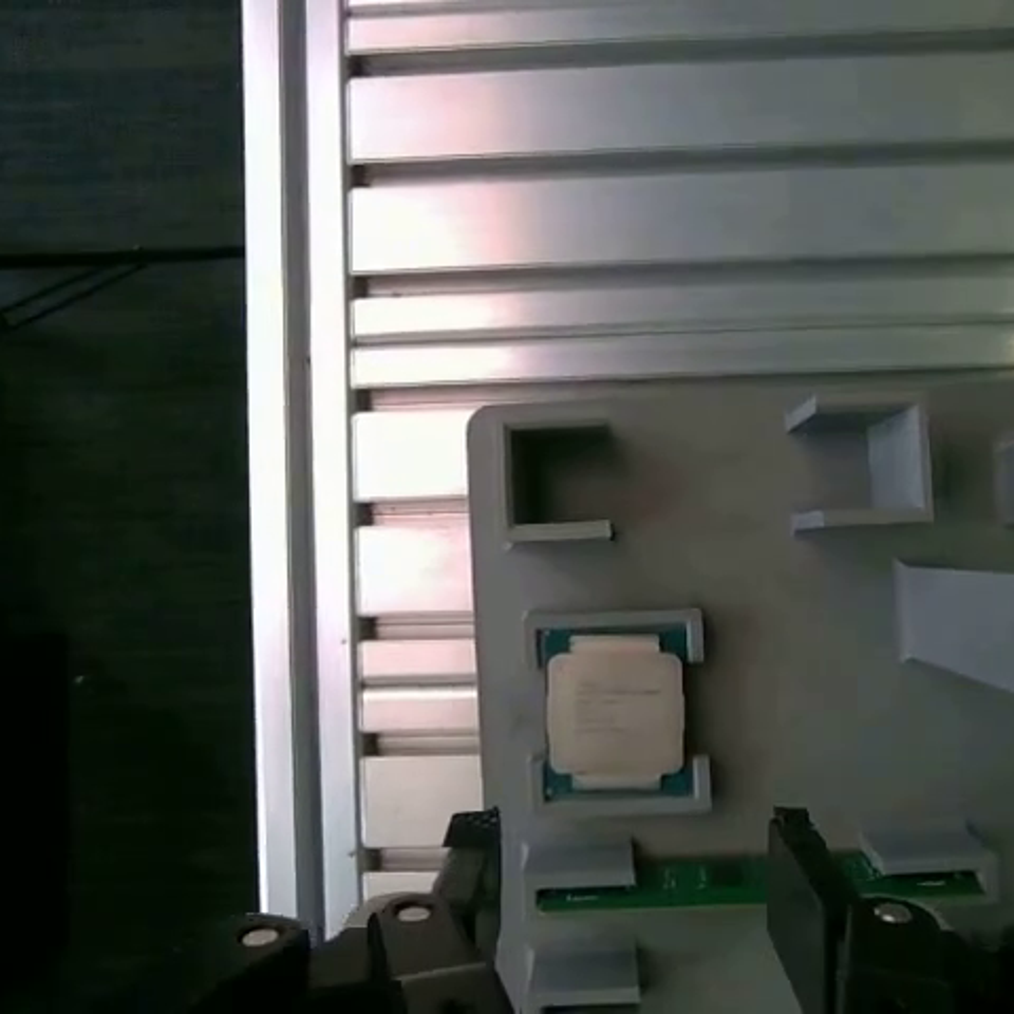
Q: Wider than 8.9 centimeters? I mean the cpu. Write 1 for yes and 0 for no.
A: 0
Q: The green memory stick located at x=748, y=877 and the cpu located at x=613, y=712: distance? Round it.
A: Roughly 7 centimeters
